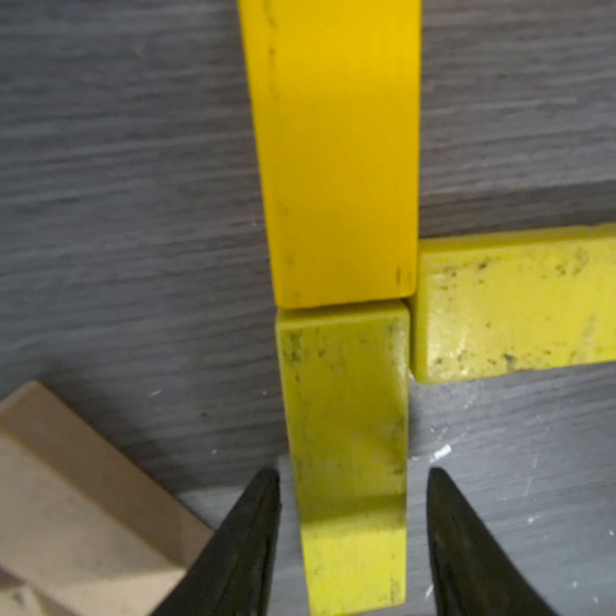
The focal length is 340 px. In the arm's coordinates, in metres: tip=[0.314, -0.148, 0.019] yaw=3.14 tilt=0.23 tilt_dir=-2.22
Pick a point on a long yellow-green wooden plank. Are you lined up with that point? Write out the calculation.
Long yellow-green wooden plank: at (341, 347)
Spot straight below the gripper: (344, 491)
Error right in the picture: about -0.002 m
Error up in the picture: about 0.046 m
Picture right, in the arm's axes = (cos(yaw), sin(yaw)) = (cos(3.14), sin(3.14)) = (-1.000, 0.002)
Picture up, in the arm's axes = (-sin(yaw), cos(yaw)) = (-0.002, -1.000)
Move = error right * picture right + error up * picture up = -0.002 * (-1.000, 0.002) + 0.046 * (-0.002, -1.000) = (0.002, -0.046) m
Target = tip + move = (0.314, -0.148) + (0.002, -0.046) = (0.316, -0.194) m
Length of the move = sqrt(0.002^2 + (-0.046)^2) = 0.046 m
Lined up (within 0.02 m)? 0.046 >= 0.02, so no
